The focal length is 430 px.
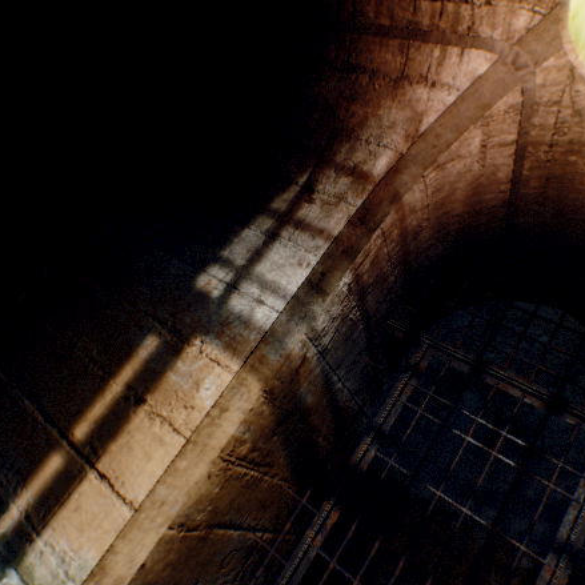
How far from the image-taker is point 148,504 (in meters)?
1.74

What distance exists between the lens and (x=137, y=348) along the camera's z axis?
2.15 meters

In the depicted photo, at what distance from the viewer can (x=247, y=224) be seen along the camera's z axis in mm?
2335

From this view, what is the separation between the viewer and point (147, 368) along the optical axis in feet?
6.80

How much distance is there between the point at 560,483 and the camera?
3.64 m

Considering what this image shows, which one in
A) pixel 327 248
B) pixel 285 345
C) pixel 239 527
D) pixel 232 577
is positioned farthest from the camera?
pixel 232 577

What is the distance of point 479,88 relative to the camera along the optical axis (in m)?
1.86

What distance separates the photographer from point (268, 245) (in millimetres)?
2208

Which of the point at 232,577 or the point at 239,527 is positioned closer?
the point at 239,527

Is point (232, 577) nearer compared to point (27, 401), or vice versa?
point (27, 401)

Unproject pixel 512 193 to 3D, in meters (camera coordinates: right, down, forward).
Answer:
(1.25, -0.56, 2.32)

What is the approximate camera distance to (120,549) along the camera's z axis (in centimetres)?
170

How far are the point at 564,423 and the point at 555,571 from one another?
8.18ft

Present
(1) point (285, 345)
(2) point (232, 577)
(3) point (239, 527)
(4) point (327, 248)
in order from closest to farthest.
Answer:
(1) point (285, 345) → (4) point (327, 248) → (3) point (239, 527) → (2) point (232, 577)

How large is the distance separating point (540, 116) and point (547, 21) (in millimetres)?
420

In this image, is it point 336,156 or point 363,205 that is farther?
point 336,156

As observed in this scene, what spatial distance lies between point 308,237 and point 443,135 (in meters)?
0.81

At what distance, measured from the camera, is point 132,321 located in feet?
7.40

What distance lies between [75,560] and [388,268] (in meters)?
1.97

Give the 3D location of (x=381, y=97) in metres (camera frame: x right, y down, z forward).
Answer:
(0.46, -0.98, 2.15)

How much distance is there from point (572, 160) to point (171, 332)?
217 centimetres

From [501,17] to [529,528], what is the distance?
232cm

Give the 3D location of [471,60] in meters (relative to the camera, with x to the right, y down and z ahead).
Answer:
(0.79, -1.02, 1.84)
